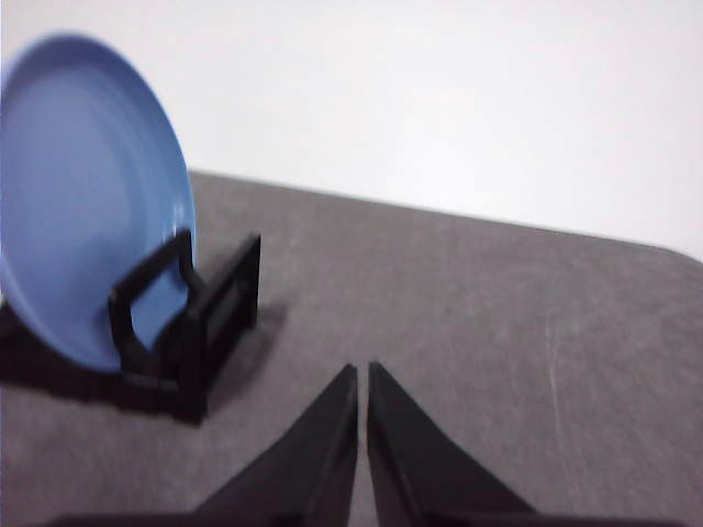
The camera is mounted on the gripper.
(1) How far off is the rack at pixel column 197, row 318 from the hand's fingertips? Tell me briefly.
Solution: Around 176 millimeters to the rack at pixel column 197, row 318.
(2) Give me the range from the camera to the blue plate at pixel column 81, row 188. Tell me briefly.
Solution: It's roughly 316 millimeters from the lens.
(3) Determine the lateral and vertical displacement of the end effector required to align it with the blue plate at pixel column 81, row 188 in the gripper's frame. Answer in a sentence.
Solution: The move is 177 millimeters to the left and 2 millimeters up.
